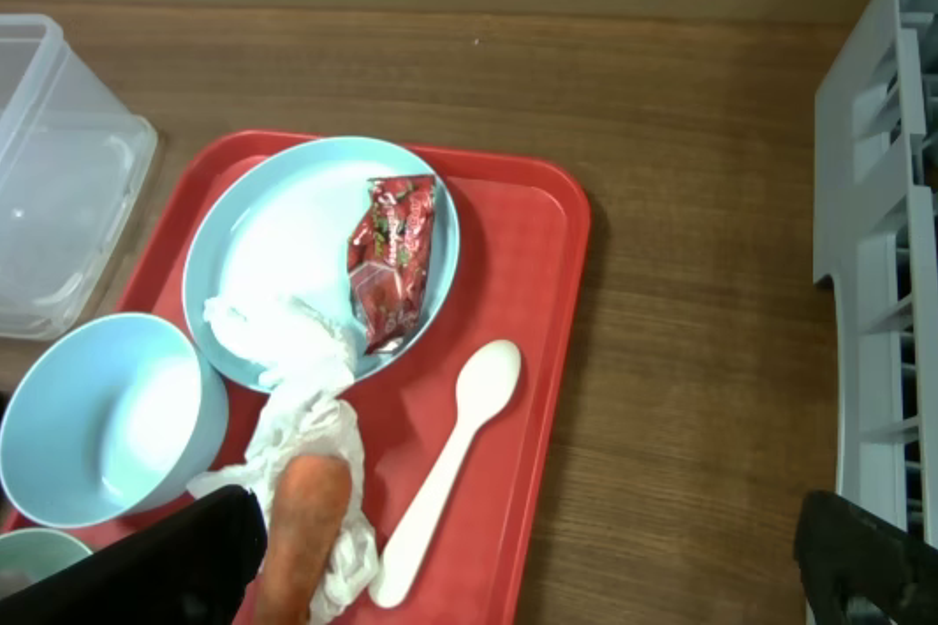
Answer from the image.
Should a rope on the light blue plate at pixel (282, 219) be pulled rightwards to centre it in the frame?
Yes
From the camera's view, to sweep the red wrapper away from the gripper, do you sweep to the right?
No
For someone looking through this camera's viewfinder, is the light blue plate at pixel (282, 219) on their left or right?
Left
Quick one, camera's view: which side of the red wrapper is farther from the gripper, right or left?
Left
